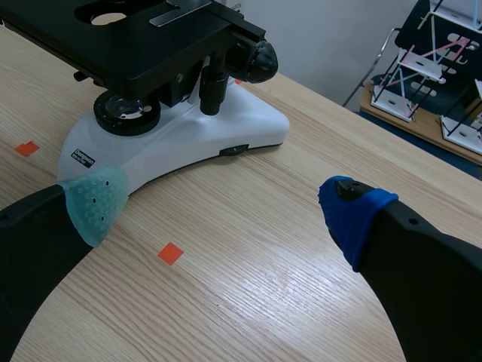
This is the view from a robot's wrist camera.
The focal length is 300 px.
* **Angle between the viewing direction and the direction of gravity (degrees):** 38 degrees
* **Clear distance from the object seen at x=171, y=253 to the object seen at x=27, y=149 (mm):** 196mm
